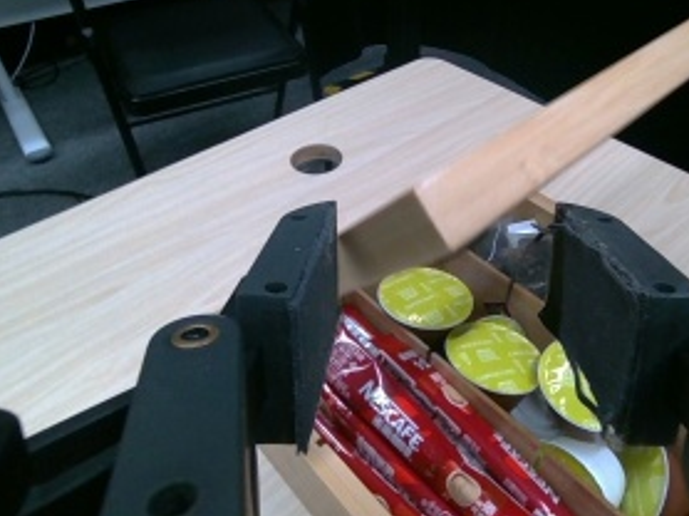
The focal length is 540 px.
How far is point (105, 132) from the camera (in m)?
1.668
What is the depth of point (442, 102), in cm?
60.7
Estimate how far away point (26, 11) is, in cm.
165.8
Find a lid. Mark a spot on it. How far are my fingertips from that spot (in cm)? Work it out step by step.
Where the fingertips would meet: pixel (447, 256), depth ≈ 11.4 cm
Lid: pixel (425, 298), depth ≈ 29.9 cm
Ahead = object depth − fingertip depth = 29.9 − 11.4 = 18.5 cm
Right of the fingertips ≈ 0.3 cm
Down from the fingertips ≈ 3.6 cm
Straight-line distance = √(ahead² + right² + down²) = √(18.5² + 0.3² + 3.6²) = 18.8 cm
